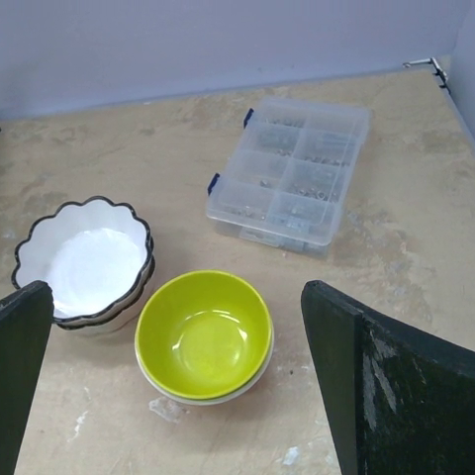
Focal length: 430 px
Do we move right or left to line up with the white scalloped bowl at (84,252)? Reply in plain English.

To grasp the white scalloped bowl at (84,252), the jaws have to slide left.

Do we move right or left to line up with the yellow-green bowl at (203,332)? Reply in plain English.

To grasp the yellow-green bowl at (203,332), the jaws have to slide right.

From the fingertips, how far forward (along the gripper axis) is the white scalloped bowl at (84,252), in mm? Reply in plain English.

The gripper's remaining advance to be level with the white scalloped bowl at (84,252) is 203 mm.

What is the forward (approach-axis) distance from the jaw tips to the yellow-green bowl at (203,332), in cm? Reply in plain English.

Along the gripper's pointing direction, the yellow-green bowl at (203,332) lies ahead of the fingertips by 10.5 cm.

